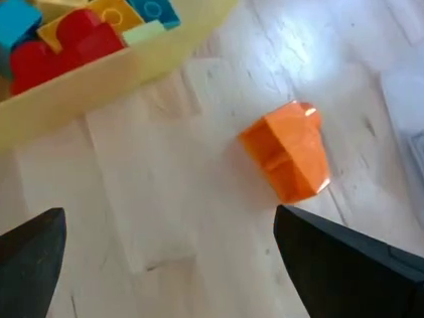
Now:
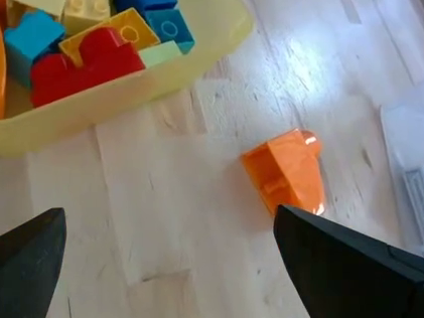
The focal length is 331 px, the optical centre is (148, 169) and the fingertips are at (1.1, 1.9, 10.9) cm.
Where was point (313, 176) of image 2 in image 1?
[316, 149]
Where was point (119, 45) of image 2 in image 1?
[96, 25]
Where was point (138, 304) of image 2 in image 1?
[144, 293]
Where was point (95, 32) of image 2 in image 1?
[72, 15]
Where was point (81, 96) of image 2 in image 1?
[62, 79]
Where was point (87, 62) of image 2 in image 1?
[66, 46]
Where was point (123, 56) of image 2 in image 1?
[103, 36]
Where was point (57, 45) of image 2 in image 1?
[35, 32]
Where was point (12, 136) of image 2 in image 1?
out of view
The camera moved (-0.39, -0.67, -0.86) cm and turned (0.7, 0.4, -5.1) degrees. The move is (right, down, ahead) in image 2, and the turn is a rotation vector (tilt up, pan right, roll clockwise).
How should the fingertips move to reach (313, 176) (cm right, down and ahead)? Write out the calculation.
Same point in image 1: (316, 149)
Lens distortion: small
Corrected for the turn = (316, 149) rotated by (-0.7, -0.4, 5.1) degrees = (314, 168)
Disparity in y = 168 - 176 = -8 px, too small to triangulate
Estimated depth ≈ 23.7 cm
Right of the camera ≈ 12.0 cm
Down from the camera ≈ 0.5 cm
Offset = (right, down, depth) - fingertips = (12.0, 0.5, 23.7) - (1.1, 1.9, 10.9) = (10.9, -1.4, 12.8) cm
Between the fingers? no
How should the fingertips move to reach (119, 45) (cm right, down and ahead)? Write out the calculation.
Same point in image 1: (96, 25)
Lens distortion: small
Corrected for the turn = (96, 25) rotated by (-0.7, -0.4, 5.1) degrees = (107, 26)
Disparity in y = 26 - 45 = -19 px
Pixels from centre = 26 - 169 = -143 px
Depth = (focal length × move down - pixels from centre × move ahead) / disparity = (331 × (-0.67) - (-143) × (-0.86)) / (-19) = (-221.77 - 122.98) / (-19) = -344.75 / (-19) = 18.1 cm
Right of the camera = (x - centre x) × depth / focal length = (119 - 148) × 18.1 / 331 = -1.6 cm
Down from the camera = (y - centre y) × depth / focal length = (45 - 169) × 18.1 / 331 = -6.8 cm
Offset = (right, down, depth) - fingertips = (-1.6, -6.8, 18.1) - (1.1, 1.9, 10.9) = (-2.7, -8.7, 7.2) cm
Between the fingers? no
